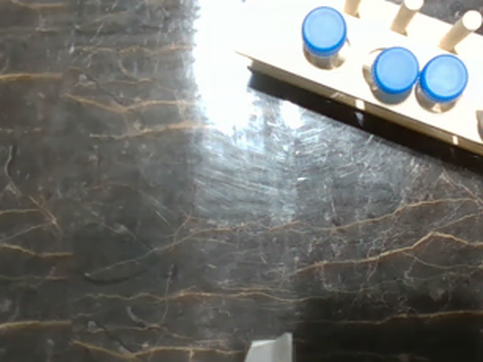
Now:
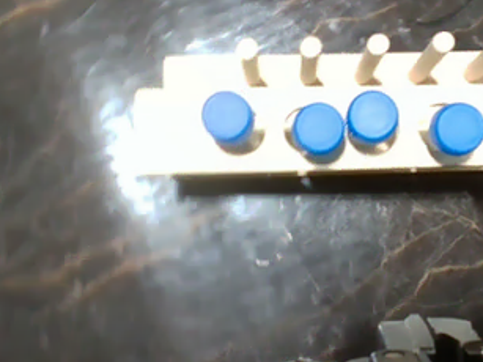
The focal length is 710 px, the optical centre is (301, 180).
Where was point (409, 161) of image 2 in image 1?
[458, 129]
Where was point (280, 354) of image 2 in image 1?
[281, 250]
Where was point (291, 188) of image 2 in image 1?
[344, 117]
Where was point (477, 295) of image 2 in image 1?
[464, 268]
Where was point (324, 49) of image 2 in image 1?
[422, 8]
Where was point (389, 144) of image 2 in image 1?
[447, 107]
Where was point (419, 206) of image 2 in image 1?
[446, 176]
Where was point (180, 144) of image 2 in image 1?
[272, 37]
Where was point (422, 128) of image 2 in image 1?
[480, 108]
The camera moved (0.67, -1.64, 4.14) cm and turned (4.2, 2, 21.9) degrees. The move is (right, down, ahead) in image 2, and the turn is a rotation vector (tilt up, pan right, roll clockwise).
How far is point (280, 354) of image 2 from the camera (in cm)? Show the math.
Match in image 1: (281, 250)
Lens distortion: small
With the camera's turn undone = (281, 250) rotated by (-4.2, -2, -21.9) degrees = (294, 309)
Shift in y = 309 - 354 = -45 px
Pixels from centre = 309 - 180 = 129 px
Depth = (focal length · move down - pixels from centre · move ahead) / shift = (710 · (-1.64) - 129 · 4.14) / (-45) = (-1164.4 - 534.06) / (-45) = -1698.46 / (-45) = 37.7 cm
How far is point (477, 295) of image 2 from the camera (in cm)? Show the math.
Match in image 1: (464, 268)
Lens distortion: small
With the camera's turn undone = (464, 268) rotated by (-4.2, -2, -21.9) degrees = (471, 256)
Shift in y = 256 - 295 = -39 px
Pixels from centre = 256 - 180 = 76 px
Depth = (focal length · move down - pixels from centre · move ahead) / shift = (710 · (-1.64) - 76 · 4.14) / (-39) = (-1164.4 - 314.64) / (-39) = -1479.04 / (-39) = 37.9 cm
